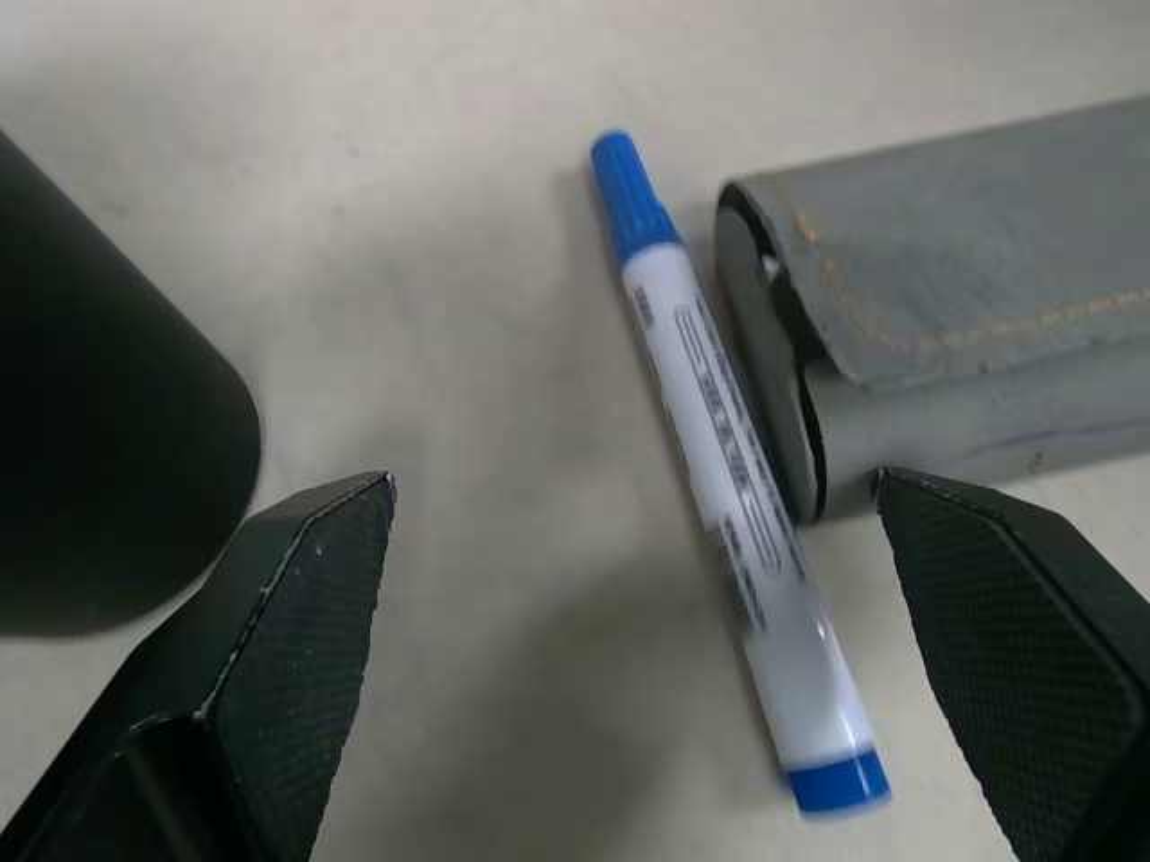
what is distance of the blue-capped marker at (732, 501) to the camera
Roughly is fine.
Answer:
11 cm
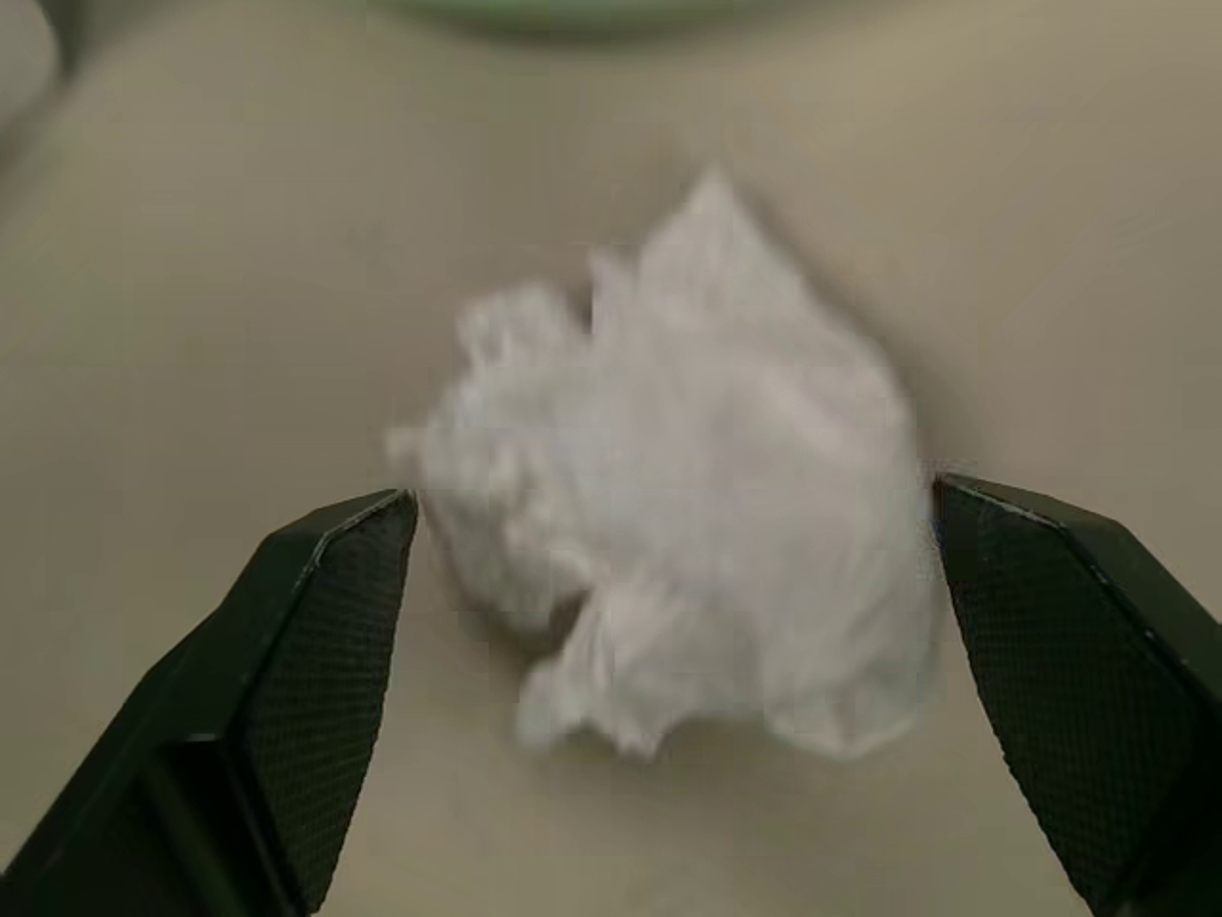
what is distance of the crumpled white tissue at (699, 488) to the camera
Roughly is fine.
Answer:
10 cm
